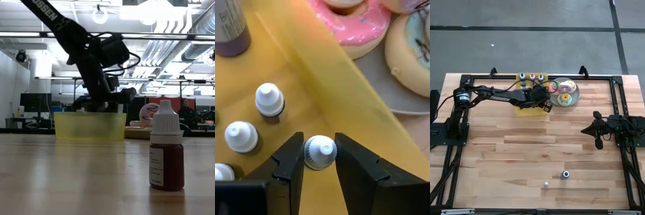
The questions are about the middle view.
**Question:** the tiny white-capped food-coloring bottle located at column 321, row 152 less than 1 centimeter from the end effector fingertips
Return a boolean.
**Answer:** False

